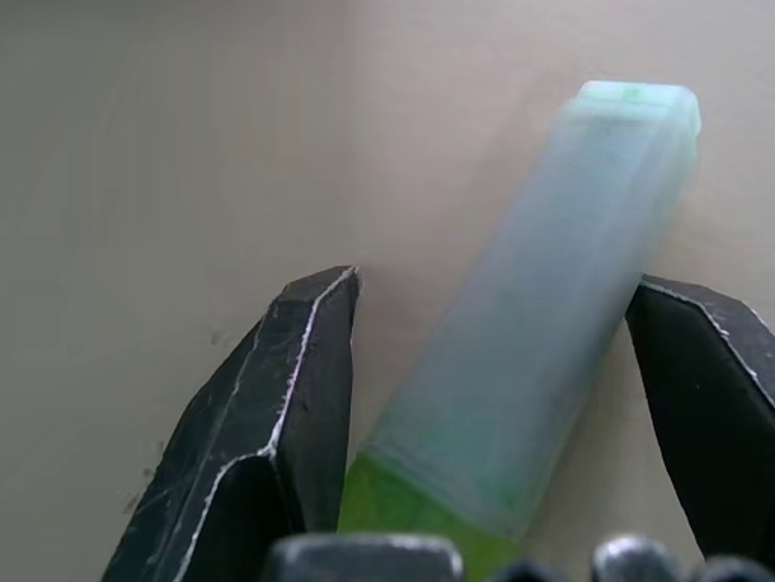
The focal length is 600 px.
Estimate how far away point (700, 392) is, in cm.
7.4
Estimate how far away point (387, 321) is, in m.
0.10
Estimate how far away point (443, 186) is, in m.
0.12
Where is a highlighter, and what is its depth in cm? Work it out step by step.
Location: (561, 345)
Opposite edges: (463, 286), (605, 350)
Size in the image = √((605 - 463)² + (350 - 286)²) = 156 px
True size ≈ 2.4 cm
Distance = focal length × true size / size in the image = 600 × 2.4 / 156 = 9.2 cm
